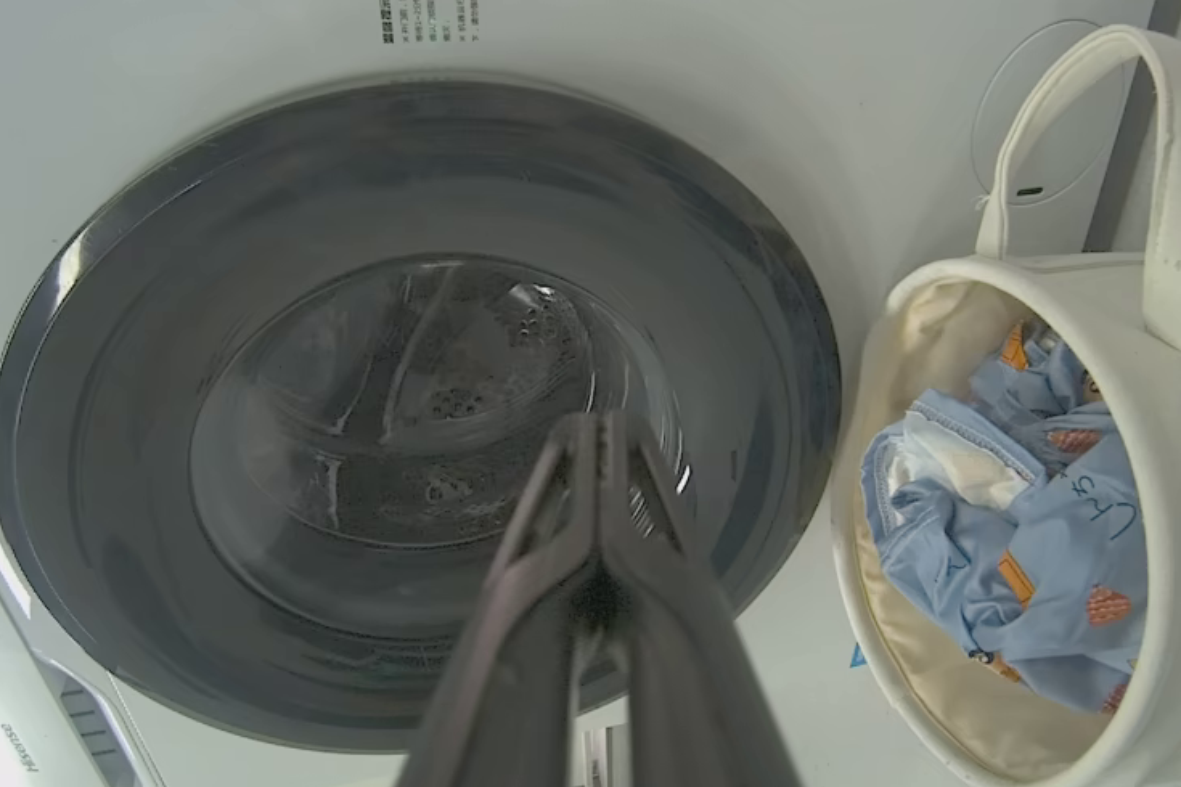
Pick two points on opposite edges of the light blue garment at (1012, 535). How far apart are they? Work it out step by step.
Actual size ≈ 15.2 cm
Edge pixels: (969, 405), (1069, 703)
Size in pixels = √((1069 − 969)² + (703 − 405)²) = 314 px
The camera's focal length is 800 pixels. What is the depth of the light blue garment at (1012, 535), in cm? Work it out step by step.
Depth = focal length × actual size / size in pixels = 800 × 15.2 / 314 = 38.7 cm
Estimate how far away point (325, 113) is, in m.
0.350
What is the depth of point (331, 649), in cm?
54.6
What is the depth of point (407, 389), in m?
0.513
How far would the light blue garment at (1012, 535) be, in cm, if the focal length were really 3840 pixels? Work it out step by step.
Depth = focal length × actual size / size in pixels = 3840 × 15.2 / 314 = 185.9 cm
